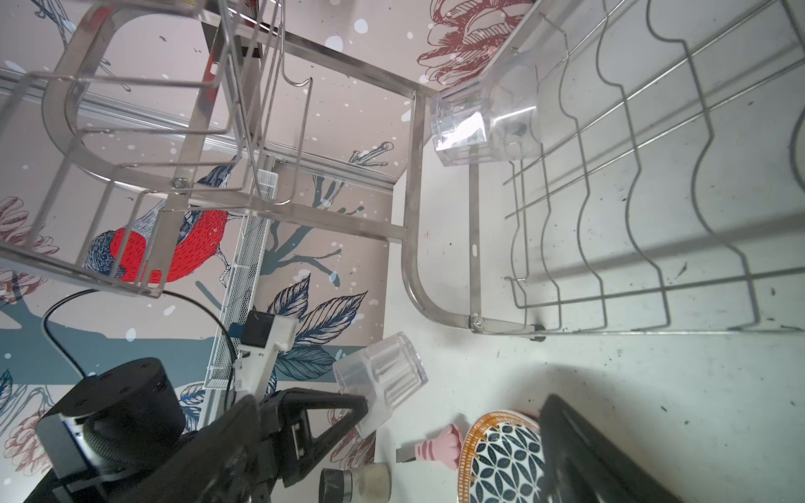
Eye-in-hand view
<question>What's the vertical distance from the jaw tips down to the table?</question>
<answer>approx. 20.2 cm</answer>
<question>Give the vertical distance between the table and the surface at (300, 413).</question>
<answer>approx. 21.5 cm</answer>
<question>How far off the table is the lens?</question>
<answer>approx. 24.2 cm</answer>
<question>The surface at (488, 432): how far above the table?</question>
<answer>approx. 4.1 cm</answer>
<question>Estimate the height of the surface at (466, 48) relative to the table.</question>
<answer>approx. 2.4 cm</answer>
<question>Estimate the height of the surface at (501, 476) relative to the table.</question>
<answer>approx. 2.2 cm</answer>
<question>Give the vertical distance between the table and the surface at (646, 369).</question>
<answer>approx. 0.0 cm</answer>
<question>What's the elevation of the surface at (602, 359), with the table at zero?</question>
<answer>approx. 0.0 cm</answer>
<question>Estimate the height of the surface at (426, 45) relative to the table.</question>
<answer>approx. 8.8 cm</answer>
